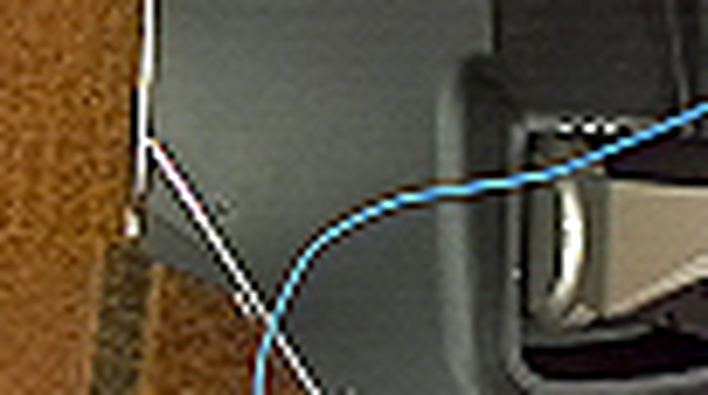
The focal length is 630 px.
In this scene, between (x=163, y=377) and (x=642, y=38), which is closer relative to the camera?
(x=642, y=38)

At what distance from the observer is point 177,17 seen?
0.399 metres

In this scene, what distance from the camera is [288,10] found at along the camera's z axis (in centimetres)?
41.2

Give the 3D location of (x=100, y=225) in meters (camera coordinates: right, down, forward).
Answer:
(-0.254, 0.026, 0.684)

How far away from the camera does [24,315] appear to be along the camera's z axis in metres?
0.681

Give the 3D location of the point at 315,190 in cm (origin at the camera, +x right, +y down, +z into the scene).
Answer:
(-2.3, -0.5, 40.4)

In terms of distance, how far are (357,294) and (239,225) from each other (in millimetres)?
84

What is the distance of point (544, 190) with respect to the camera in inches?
14.28

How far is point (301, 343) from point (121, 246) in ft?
1.161

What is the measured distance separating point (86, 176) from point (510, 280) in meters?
0.470

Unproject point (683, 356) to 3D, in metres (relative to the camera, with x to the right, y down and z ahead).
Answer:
(0.242, 0.118, 0.445)

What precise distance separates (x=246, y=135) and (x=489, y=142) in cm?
15.3

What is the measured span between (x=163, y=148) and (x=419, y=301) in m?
0.183

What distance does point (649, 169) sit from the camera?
0.358m

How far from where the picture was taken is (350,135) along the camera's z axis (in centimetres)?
41.0

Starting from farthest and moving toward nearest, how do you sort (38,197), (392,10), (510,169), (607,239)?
(38,197)
(392,10)
(510,169)
(607,239)

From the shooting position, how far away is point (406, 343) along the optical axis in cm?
40.8

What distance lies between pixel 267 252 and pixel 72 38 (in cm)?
39.7

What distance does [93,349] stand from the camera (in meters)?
0.695

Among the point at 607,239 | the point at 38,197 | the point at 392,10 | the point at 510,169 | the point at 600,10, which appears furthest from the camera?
the point at 38,197

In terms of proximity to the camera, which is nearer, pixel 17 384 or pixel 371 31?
pixel 371 31

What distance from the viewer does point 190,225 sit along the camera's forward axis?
0.402m

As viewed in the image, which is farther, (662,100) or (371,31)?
(662,100)
